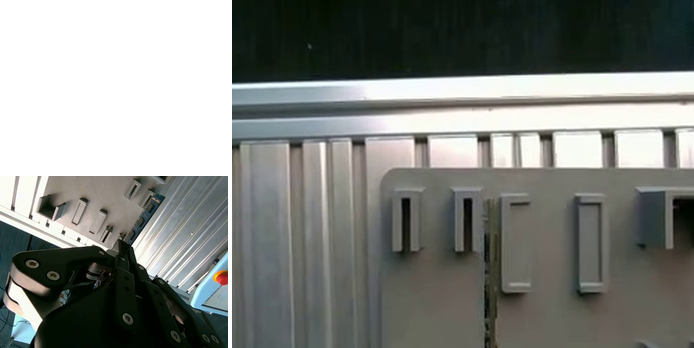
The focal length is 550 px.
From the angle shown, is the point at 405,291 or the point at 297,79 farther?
the point at 297,79

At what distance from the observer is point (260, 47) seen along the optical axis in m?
1.170

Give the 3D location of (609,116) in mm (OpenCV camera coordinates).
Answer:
(94, -37, 354)

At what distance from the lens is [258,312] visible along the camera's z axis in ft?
1.110

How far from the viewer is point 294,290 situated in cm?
34.0

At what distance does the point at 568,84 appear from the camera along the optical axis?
35.3 cm

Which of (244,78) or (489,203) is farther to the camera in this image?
(244,78)

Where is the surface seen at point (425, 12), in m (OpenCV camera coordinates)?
(-0.080, -0.345, 1.185)

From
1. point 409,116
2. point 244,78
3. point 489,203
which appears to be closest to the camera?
point 489,203

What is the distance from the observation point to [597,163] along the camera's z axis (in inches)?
13.74

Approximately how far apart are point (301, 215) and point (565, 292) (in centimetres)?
17.1

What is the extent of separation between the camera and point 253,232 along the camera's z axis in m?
0.341

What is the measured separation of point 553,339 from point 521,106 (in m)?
0.146

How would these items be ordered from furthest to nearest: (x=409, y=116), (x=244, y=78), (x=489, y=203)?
(x=244, y=78)
(x=409, y=116)
(x=489, y=203)

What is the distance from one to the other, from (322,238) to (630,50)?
1.013 meters

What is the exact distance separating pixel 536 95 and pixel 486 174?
60 millimetres

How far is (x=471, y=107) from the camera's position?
0.351 m

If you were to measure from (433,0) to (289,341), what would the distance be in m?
0.974

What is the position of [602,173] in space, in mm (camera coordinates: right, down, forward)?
(86, 0, 344)

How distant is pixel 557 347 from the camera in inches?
13.24

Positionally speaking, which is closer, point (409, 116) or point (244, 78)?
point (409, 116)

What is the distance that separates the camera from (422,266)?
337mm

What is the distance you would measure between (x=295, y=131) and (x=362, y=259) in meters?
0.091
